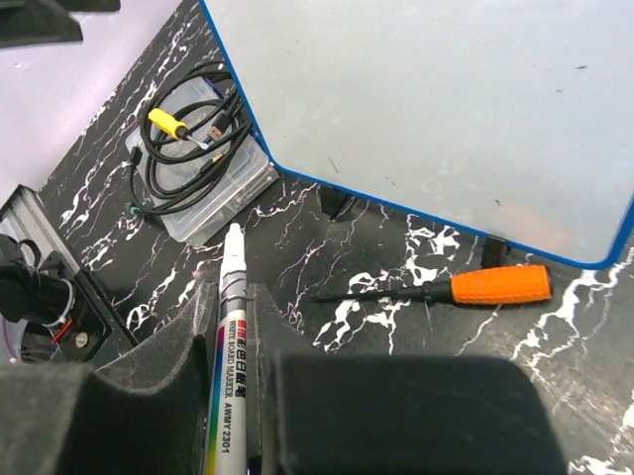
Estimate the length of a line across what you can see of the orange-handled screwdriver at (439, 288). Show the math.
Actual size ≈ 17.8 cm
Opposite edges: (318, 295), (550, 283)
Size in the image = sqrt((550 - 318)^2 + (295 - 283)^2) = 232 px
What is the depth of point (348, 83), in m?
0.295
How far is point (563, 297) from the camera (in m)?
0.300
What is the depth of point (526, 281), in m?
0.294
